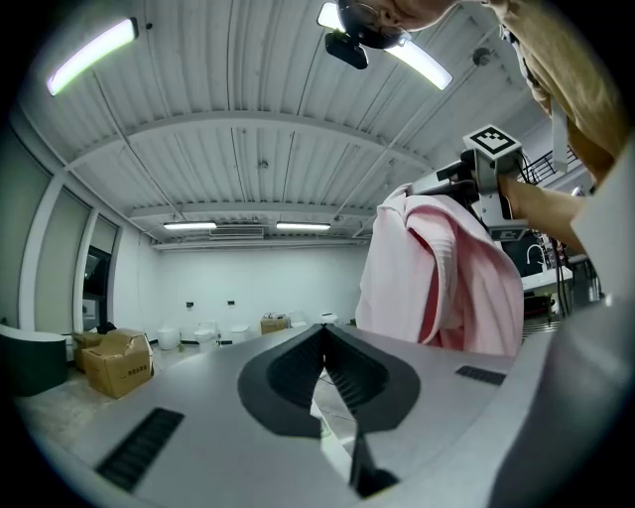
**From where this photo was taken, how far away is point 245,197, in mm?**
~2440 mm

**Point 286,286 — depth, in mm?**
~3869 mm

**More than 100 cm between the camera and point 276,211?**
Yes

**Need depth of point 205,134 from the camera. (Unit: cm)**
~118.9 cm

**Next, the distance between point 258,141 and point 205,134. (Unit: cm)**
~63.9 cm

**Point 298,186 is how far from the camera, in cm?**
~240.5 cm

